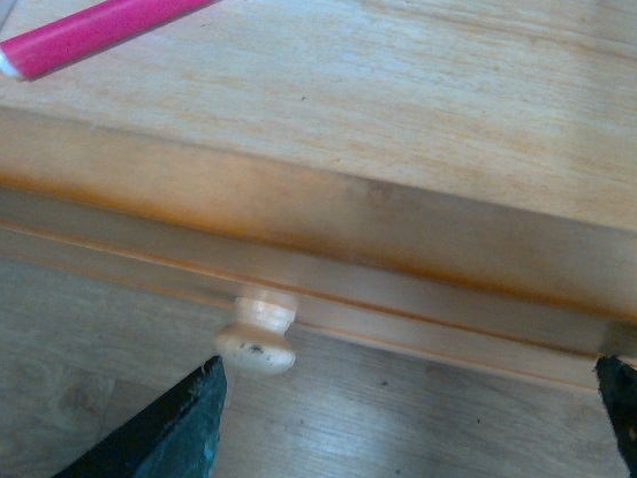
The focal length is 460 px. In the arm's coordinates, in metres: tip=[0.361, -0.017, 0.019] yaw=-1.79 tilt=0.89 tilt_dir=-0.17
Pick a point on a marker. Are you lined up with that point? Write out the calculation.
Marker: at (114, 21)
Going straight down, the gripper lands at: (393, 419)
Offset right in the picture ≈ -0.117 m
Offset up in the picture ≈ 0.145 m
Picture right, in the arm's axes = (cos(yaw), sin(yaw)) = (cos(-1.79), sin(-1.79)) = (-0.217, -0.976)
Picture up, in the arm's axes = (-sin(yaw), cos(yaw)) = (0.976, -0.217)
Move = offset right × picture right + offset up × picture up = -0.117 × (-0.217, -0.976) + 0.145 × (0.976, -0.217) = (0.167, 0.083) m
New position = tip + move = (0.361, -0.017) + (0.167, 0.083) = (0.528, 0.066) m
Length of the move = √(0.167² + 0.083²) = 0.186 m
Lined up (within 0.02 m)? 0.186 ≥ 0.02, so no
